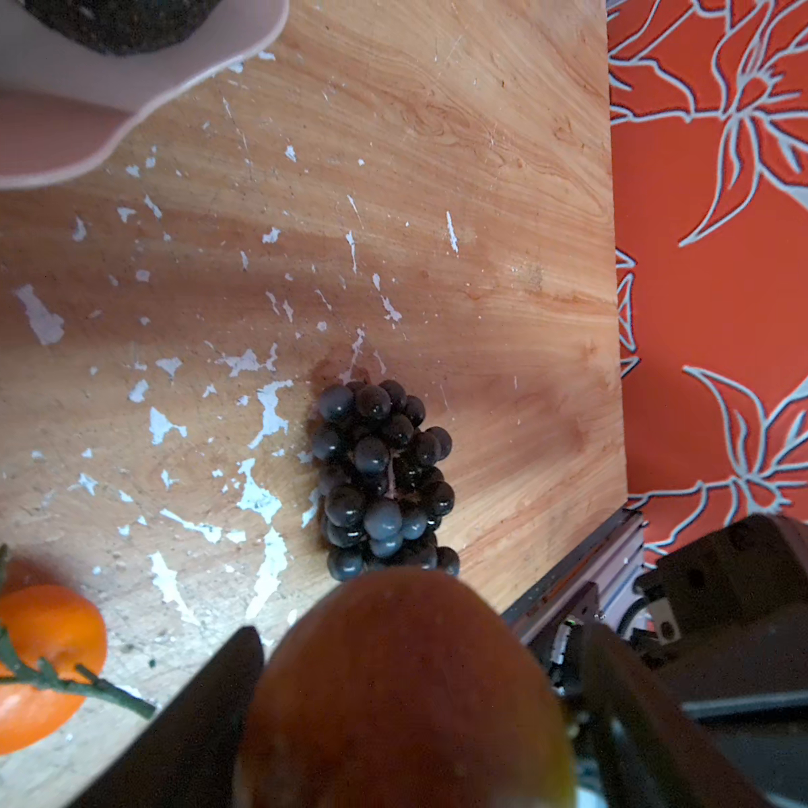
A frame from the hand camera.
| fingertip-to-grapes located at (379, 475) lateral offset (centimeters) | left: 1.9 |
| fingertips to the grapes located at (379, 475) along approach axis (centimeters) | 12.4 |
